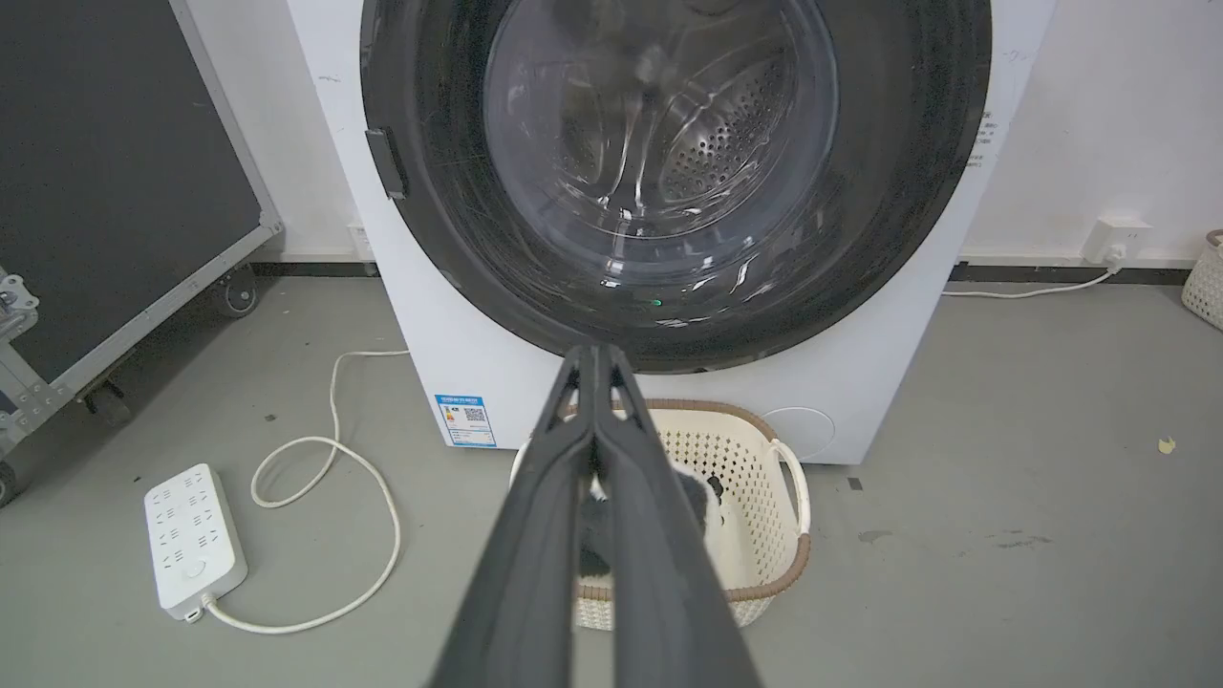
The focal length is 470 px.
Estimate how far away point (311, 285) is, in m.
1.20
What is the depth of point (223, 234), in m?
0.98
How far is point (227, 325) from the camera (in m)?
1.08
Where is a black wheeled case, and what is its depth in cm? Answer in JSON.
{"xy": [114, 192], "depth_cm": 74.9}
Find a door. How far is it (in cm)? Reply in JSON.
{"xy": [450, 219], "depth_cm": 44.6}
